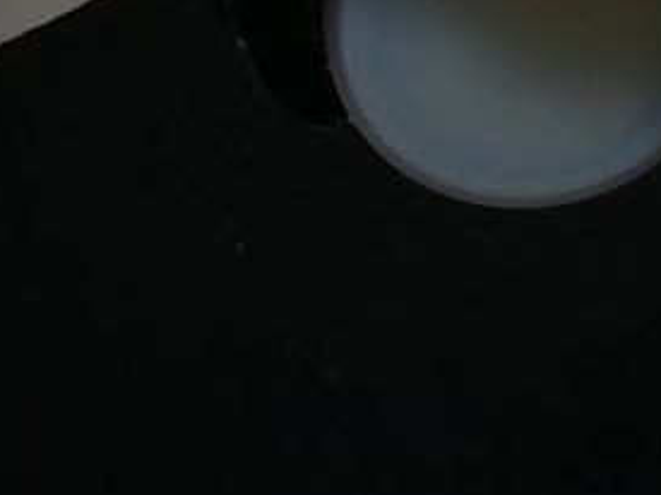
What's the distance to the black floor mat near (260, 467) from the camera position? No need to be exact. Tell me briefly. 57 centimetres or so.
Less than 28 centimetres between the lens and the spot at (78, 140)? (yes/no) No.
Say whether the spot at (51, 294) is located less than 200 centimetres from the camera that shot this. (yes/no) Yes.
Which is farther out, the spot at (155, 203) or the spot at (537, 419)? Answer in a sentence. That would be the spot at (155, 203).
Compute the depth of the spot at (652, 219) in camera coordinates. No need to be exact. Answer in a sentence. The camera is 56 centimetres from the spot at (652, 219).
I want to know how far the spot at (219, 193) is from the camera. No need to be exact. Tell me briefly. 62 centimetres.
